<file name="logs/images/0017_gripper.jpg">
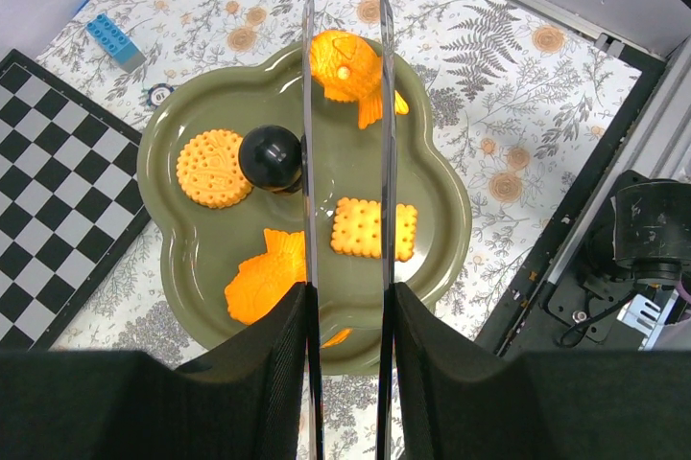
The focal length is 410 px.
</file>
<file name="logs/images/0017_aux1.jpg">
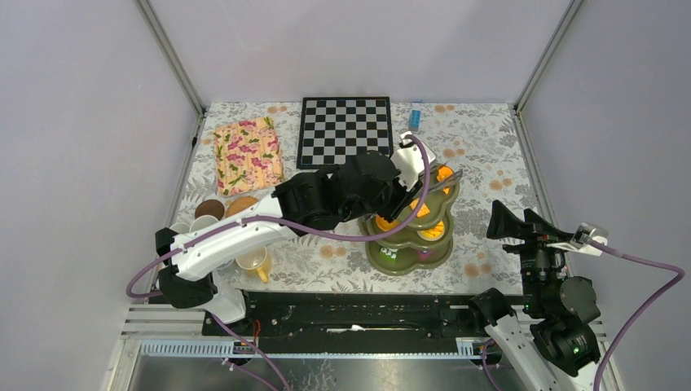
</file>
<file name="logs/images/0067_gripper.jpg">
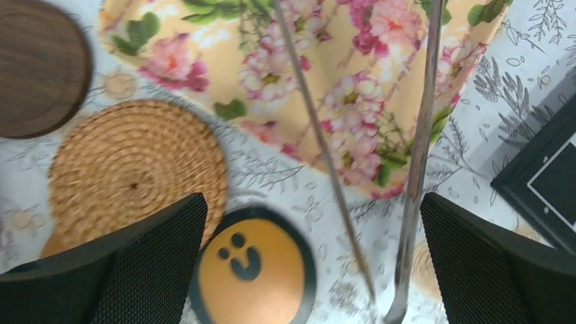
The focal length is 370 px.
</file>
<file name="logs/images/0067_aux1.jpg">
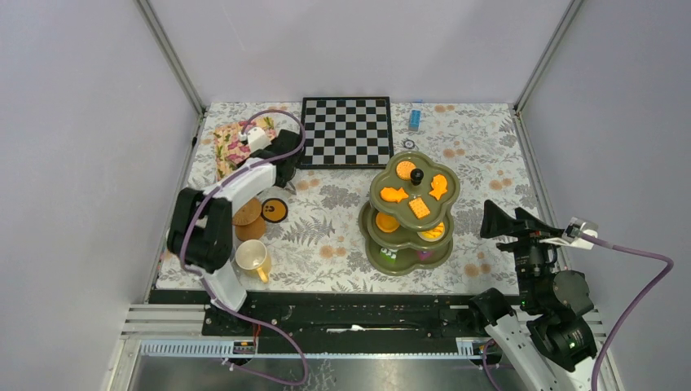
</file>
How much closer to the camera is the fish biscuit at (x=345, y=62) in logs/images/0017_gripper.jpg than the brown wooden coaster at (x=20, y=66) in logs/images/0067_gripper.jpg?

4.2 centimetres.

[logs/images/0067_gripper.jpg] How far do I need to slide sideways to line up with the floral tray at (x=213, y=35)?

Left 6.6 centimetres.

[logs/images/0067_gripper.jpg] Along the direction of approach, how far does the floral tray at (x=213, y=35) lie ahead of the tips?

12.2 centimetres.

